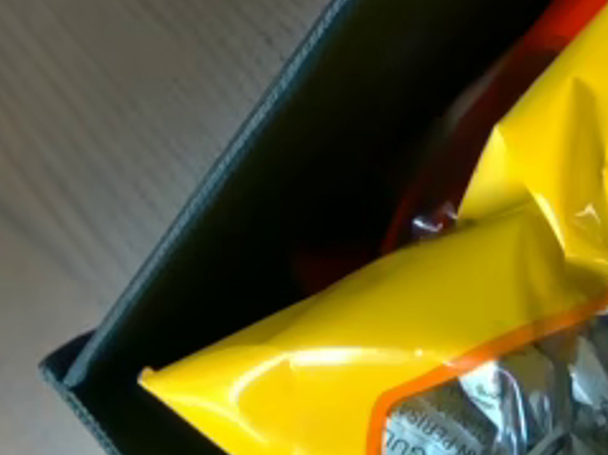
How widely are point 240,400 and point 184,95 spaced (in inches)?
4.63

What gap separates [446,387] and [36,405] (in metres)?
0.232

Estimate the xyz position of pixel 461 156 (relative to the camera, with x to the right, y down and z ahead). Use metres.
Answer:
(0.019, -0.009, 0.099)

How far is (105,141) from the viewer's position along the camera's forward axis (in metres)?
0.223

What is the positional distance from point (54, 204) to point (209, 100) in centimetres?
7.2

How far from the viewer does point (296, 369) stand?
3.64 inches

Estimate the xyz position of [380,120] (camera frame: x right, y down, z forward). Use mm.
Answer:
(10, -14, 108)

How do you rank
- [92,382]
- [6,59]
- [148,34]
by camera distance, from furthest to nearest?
[6,59]
[148,34]
[92,382]

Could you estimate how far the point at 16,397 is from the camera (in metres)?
0.294

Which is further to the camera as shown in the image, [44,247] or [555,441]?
[44,247]

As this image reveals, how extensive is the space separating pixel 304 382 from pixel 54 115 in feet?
0.527

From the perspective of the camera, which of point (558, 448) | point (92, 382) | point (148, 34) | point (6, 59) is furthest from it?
point (6, 59)

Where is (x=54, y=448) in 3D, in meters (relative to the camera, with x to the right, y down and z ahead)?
(-0.082, 0.075, 0.292)

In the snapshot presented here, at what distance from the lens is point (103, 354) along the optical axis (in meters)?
0.114

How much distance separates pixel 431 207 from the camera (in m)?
0.102

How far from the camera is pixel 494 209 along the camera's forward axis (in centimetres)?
8.6

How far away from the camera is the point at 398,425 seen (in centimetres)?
8.7

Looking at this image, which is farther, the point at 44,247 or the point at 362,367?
the point at 44,247

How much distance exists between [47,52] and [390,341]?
0.167 metres

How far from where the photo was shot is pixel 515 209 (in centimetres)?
8.4

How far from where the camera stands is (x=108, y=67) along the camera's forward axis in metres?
0.213

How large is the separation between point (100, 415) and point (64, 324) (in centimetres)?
15.0

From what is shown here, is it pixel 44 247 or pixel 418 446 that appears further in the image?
pixel 44 247
